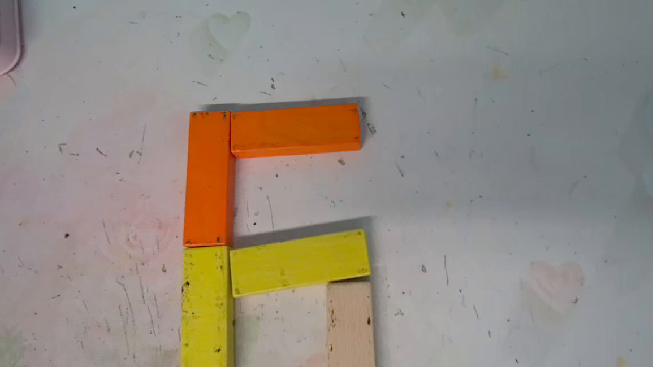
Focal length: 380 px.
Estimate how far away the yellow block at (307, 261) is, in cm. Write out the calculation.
Physical size ≈ 8.9 cm
Opposite edges: (232, 274), (367, 252)
Size in pixels = sqrt((367 - 232)^2 + (274 - 252)^2) = 137 px
Depth = focal length * physical size / size in pixels = 380 * 8.9 / 137 = 24.7 cm
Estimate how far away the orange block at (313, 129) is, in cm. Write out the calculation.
Physical size ≈ 9.1 cm
Opposite edges: (231, 135), (360, 127)
Size in pixels = sqrt((360 - 231)^2 + (135 - 127)^2) = 129 px
Depth = focal length * physical size / size in pixels = 380 * 9.1 / 129 = 26.8 cm
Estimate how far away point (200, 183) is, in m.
0.261
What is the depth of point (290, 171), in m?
0.276
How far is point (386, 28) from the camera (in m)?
0.299
